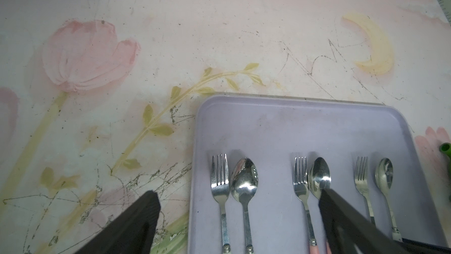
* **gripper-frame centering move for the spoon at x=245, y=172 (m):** 0.01 to the right; 0.08 down
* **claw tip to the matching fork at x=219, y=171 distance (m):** 0.14
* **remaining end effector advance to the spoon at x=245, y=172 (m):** 0.09
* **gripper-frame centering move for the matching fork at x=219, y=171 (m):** 0.03 to the left; 0.09 down
